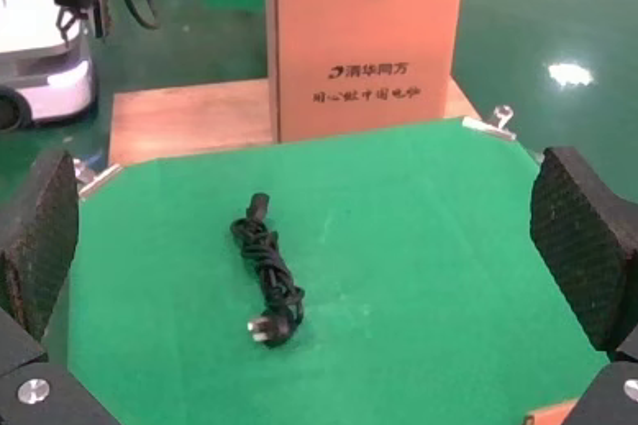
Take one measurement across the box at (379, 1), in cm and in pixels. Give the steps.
Actual size: about 41.7 cm
Edge pixels: (268, 1), (460, 1)
Apparent size = 460 - 268 = 192 px
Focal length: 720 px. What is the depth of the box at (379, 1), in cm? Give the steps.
Distance = focal length * actual size / apparent size = 720 * 41.7 / 192 = 156.4 cm
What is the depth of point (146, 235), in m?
0.837
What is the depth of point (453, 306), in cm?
72.9
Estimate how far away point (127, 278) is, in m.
0.780
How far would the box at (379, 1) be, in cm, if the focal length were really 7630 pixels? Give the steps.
Distance = focal length * actual size / apparent size = 7630 * 41.7 / 192 = 1657.1 cm
